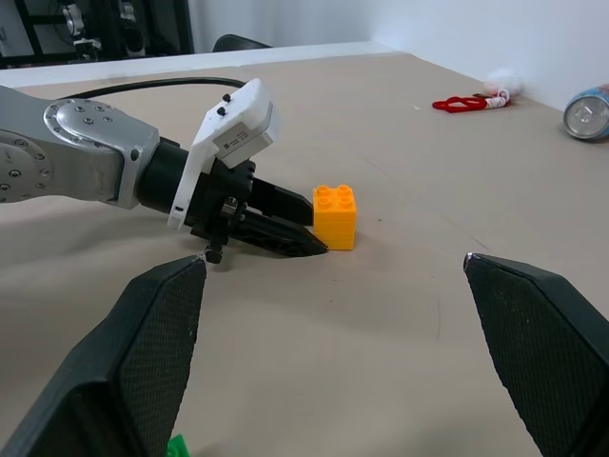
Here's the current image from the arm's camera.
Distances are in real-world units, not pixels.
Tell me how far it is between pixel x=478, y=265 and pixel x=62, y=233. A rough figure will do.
0.30 m
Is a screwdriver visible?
no
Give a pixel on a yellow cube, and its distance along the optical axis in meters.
x=335, y=217, 0.27 m
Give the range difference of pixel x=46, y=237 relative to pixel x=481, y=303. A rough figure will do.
0.19 m
